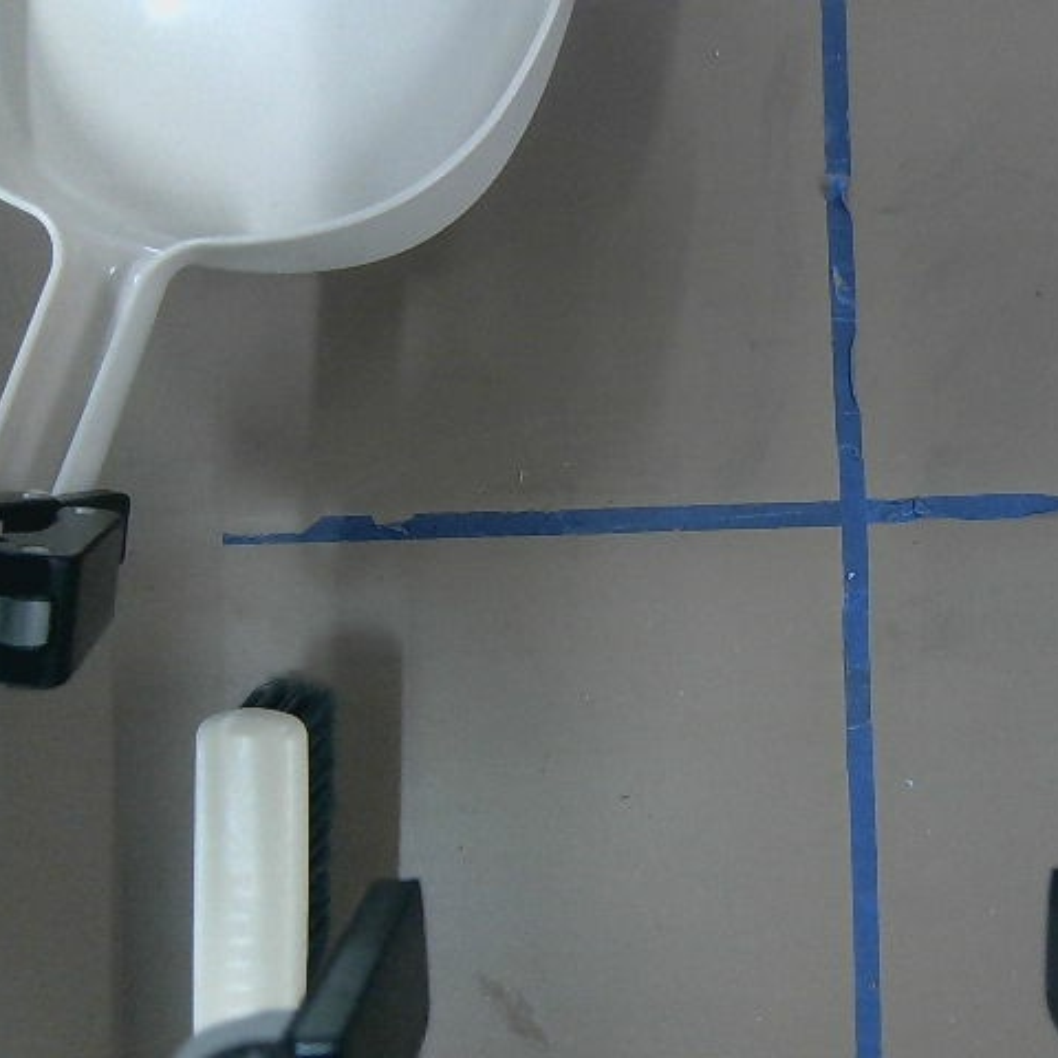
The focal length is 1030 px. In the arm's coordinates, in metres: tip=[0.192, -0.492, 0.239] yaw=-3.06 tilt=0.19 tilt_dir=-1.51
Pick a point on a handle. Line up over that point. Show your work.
Handle: at (87, 336)
Going straight down, the gripper lands at: (684, 723)
Error right in the image ≈ -0.163 m
Error up in the image ≈ 0.122 m
Image right, in the arm's axes = (cos(yaw), sin(yaw)) = (cos(-3.06), sin(-3.06)) = (-0.997, -0.082)
Image up, in the arm's axes = (-sin(yaw), cos(yaw)) = (0.082, -0.997)
Move = error right × image right + error up × image up = -0.163 × (-0.997, -0.082) + 0.122 × (0.082, -0.997) = (0.173, -0.108) m
Goal = tip + move = (0.192, -0.492) + (0.173, -0.108) = (0.365, -0.600) m
Length of the move = √(0.173² + (-0.108)²) = 0.204 m
Already lined up (within 0.02 m)? 0.204 ≥ 0.02, so no
